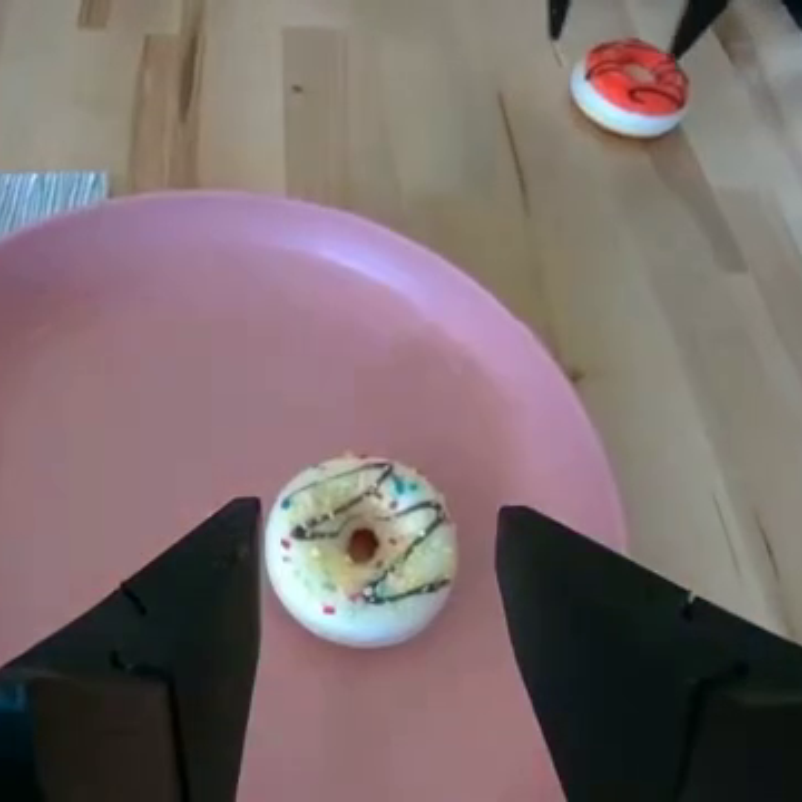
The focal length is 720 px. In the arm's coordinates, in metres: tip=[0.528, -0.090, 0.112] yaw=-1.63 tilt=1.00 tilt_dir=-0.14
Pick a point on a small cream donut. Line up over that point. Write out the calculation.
Small cream donut: pixel (364, 549)
Spot straight below the gripper: (324, 690)
Gap right in the picture ≈ 0.006 m
Gap up in the picture ≈ 0.027 m
Picture right, in the arm's axes = (cos(yaw), sin(yaw)) = (cos(-1.63), sin(-1.63)) = (-0.059, -0.998)
Picture up, in the arm's axes = (-sin(yaw), cos(yaw)) = (0.998, -0.059)
Move = gap right × picture right + gap up × picture up = 0.006 × (-0.059, -0.998) + 0.027 × (0.998, -0.059) = (0.027, -0.008) m
Goal = tip + move = (0.528, -0.090) + (0.027, -0.008) = (0.555, -0.098) m
Distance to move = √(0.027² + (-0.008)²) = 0.028 m
Lined up to begin with (within 0.02 m)? 0.028 ≥ 0.02, so no
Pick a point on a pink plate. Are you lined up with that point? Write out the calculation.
Pink plate: pixel (7, 424)
Spot straight below the gripper: (324, 690)
Gap right in the picture ≈ -0.089 m
Gap up in the picture ≈ 0.065 m
Picture right, in the arm's axes = (cos(yaw), sin(yaw)) = (cos(-1.63), sin(-1.63)) = (-0.059, -0.998)
Picture up, in the arm's axes = (-sin(yaw), cos(yaw)) = (0.998, -0.059)
Move = gap right × picture right + gap up × picture up = -0.089 × (-0.059, -0.998) + 0.065 × (0.998, -0.059) = (0.070, 0.085) m
Goal = tip + move = (0.528, -0.090) + (0.070, 0.085) = (0.598, -0.005) m
Distance to move = √(0.070² + 0.085²) = 0.110 m
Lined up (within 0.02 m)? 0.110 ≥ 0.02, so no
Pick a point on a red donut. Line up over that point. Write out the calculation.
Red donut: pixel (631, 87)
Spot straight below the gripper: (324, 690)
Gap right in the picture ≈ 0.126 m
Gap up in the picture ≈ 0.239 m
Picture right, in the arm's axes = (cos(yaw), sin(yaw)) = (cos(-1.63), sin(-1.63)) = (-0.059, -0.998)
Picture up, in the arm's axes = (-sin(yaw), cos(yaw)) = (0.998, -0.059)
Move = gap right × picture right + gap up × picture up = 0.126 × (-0.059, -0.998) + 0.239 × (0.998, -0.059) = (0.231, -0.140) m
Goal = tip + move = (0.528, -0.090) + (0.231, -0.140) = (0.759, -0.230) m
Distance to move = √(0.231² + (-0.140)²) = 0.270 m
Lined up to begin with (within 0.02 m)? 0.270 ≥ 0.02, so no
